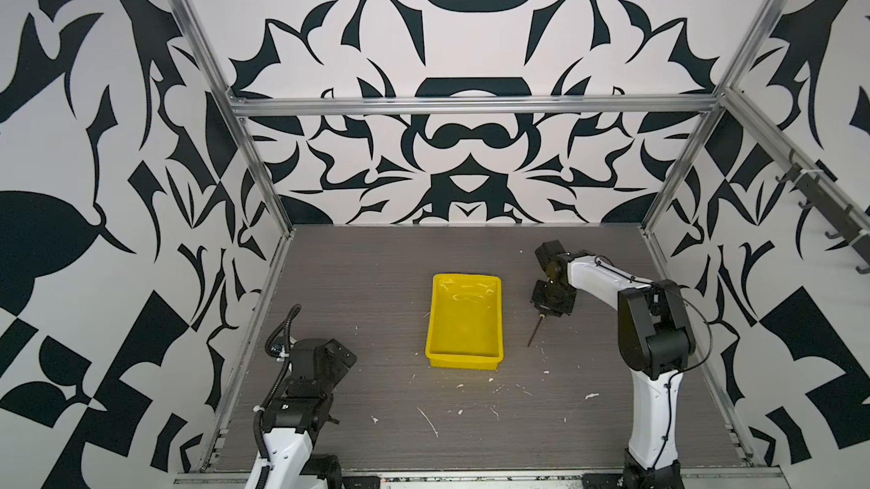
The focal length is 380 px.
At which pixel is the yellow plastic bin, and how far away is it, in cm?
(464, 331), 99.2 cm
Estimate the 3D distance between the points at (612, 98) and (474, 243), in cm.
55.2
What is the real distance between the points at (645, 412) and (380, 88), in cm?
89.1
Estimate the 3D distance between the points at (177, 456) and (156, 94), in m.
0.72
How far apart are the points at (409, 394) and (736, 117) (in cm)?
98.0
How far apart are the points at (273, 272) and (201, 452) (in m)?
0.52
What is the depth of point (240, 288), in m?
1.04
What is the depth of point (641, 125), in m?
1.02
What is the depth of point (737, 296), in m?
0.90
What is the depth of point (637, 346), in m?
0.57
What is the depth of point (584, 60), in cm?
88.8
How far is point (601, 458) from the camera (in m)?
0.80
